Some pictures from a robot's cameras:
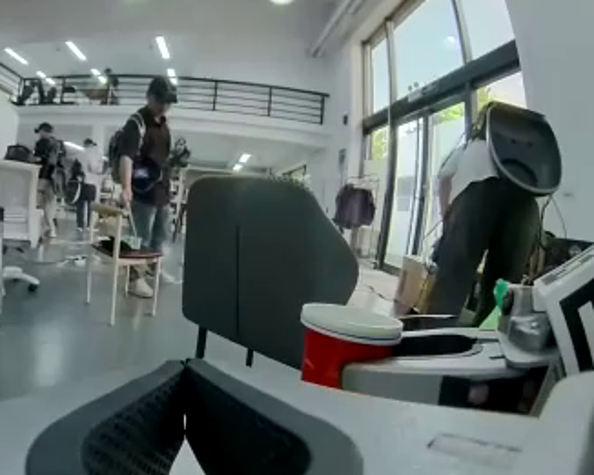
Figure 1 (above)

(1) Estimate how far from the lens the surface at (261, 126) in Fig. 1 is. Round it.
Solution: The estimated depth of the surface at (261, 126) in Fig. 1 from the camera is 5.4 meters.
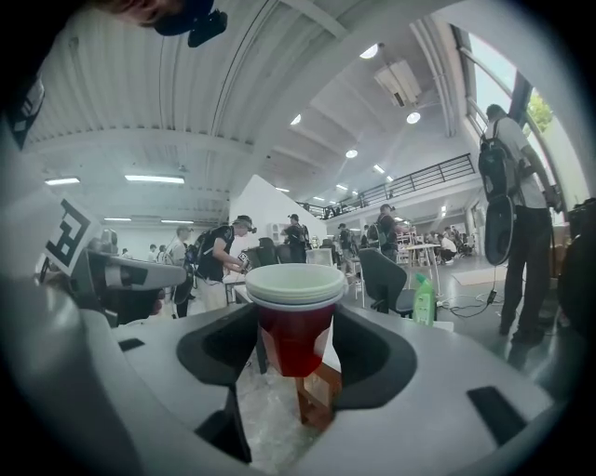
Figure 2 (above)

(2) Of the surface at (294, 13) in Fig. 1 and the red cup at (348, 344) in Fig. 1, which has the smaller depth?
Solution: From the camera's viewpoint, the closer of the surface at (294, 13) in Fig. 1 and the red cup at (348, 344) in Fig. 1 is the red cup at (348, 344) in Fig. 1.
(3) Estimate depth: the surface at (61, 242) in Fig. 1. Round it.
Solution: The camera is separated from the surface at (61, 242) in Fig. 1 by 2.4 meters.
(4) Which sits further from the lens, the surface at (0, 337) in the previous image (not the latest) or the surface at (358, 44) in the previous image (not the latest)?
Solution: Given the surface at (358, 44) in the previous image (not the latest) and the surface at (0, 337) in the previous image (not the latest), the farther one from the lens is the surface at (358, 44) in the previous image (not the latest).
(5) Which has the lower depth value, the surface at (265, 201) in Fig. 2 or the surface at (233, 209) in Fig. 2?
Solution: Of the surface at (265, 201) in Fig. 2 and the surface at (233, 209) in Fig. 2, the shallower in depth is the surface at (233, 209) in Fig. 2.
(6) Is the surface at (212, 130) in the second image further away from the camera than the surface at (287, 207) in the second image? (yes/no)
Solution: no
